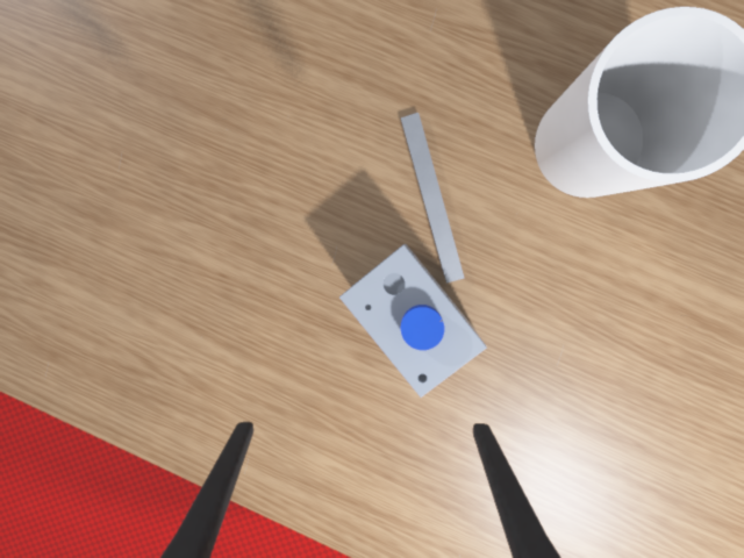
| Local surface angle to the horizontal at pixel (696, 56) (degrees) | 89 degrees |
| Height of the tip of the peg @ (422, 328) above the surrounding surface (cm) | 1.2 cm |
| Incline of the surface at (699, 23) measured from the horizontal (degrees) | 88 degrees |
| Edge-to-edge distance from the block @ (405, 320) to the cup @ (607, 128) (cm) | 10.6 cm |
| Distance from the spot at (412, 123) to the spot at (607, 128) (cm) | 13.6 cm |
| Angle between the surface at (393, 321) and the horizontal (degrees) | 0 degrees |
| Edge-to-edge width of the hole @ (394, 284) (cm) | 1.4 cm |
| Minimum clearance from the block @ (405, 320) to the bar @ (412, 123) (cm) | 0.5 cm |
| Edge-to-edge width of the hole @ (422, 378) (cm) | 0.6 cm |
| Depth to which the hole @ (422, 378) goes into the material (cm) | 0.5 cm |
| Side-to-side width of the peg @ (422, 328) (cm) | 2.6 cm |
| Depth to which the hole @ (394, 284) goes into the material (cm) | 0.6 cm |
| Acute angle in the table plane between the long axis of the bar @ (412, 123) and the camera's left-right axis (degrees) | 74 degrees |
